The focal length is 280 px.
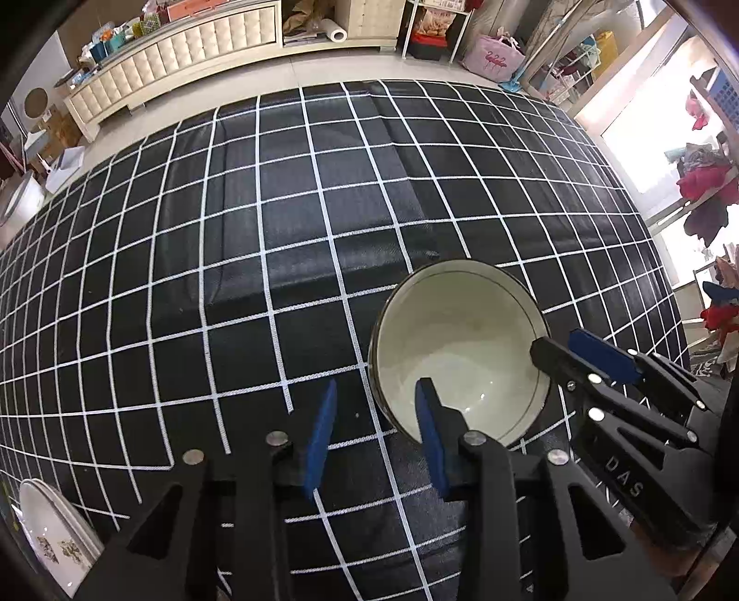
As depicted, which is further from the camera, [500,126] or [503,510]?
[500,126]

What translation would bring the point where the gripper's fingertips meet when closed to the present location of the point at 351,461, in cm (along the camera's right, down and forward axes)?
(-1.3, 6.1, 3.0)

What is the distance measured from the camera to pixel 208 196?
0.650ft

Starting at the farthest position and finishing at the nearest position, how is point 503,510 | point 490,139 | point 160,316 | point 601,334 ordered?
point 490,139 > point 601,334 > point 160,316 > point 503,510

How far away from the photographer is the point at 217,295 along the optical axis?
177 millimetres

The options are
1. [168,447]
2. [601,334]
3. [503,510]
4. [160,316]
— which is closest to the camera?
[503,510]

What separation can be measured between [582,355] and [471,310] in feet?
0.26

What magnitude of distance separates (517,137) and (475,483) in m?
0.37

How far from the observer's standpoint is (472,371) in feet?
0.58

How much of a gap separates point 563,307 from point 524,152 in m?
0.20

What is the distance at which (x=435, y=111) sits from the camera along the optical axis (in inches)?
10.31

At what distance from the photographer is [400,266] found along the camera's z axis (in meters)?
0.20

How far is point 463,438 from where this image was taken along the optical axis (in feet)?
0.25

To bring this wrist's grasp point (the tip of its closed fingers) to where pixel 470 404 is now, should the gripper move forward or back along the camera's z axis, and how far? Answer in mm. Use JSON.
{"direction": "forward", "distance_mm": 36}

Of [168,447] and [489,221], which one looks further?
[489,221]

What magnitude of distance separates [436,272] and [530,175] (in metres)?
0.22

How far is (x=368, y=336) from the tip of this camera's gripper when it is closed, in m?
0.06

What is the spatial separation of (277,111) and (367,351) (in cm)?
26.3

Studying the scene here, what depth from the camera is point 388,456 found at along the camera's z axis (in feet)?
0.54

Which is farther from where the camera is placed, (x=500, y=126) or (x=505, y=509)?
(x=500, y=126)

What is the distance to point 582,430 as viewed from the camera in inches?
2.92

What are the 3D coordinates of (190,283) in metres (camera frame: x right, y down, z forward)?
(-0.135, -0.020, 0.177)

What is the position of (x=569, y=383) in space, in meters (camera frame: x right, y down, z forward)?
(0.092, 0.035, 0.106)

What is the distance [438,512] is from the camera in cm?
15.5

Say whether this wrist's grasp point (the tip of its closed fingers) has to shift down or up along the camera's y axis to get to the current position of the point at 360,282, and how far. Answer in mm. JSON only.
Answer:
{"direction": "up", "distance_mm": 54}

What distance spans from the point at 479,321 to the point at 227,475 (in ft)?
0.52

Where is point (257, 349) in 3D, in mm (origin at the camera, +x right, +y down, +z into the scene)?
(-75, 26, 172)
